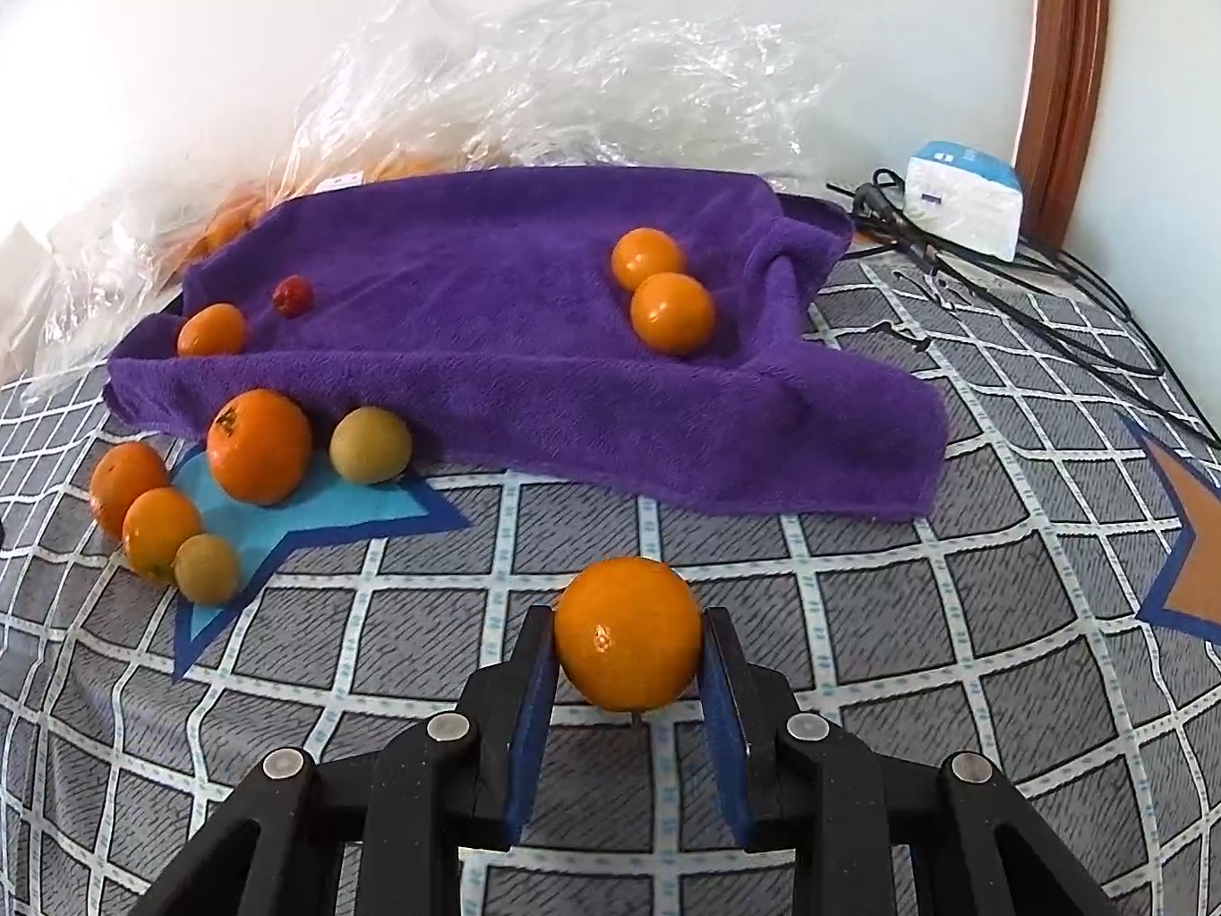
Side to side, the width of the small orange @ 628,618 is about 3 cm.
Of the small orange @ 628,618 and the small red fruit @ 295,295, the more distant from the viewpoint is the small red fruit.
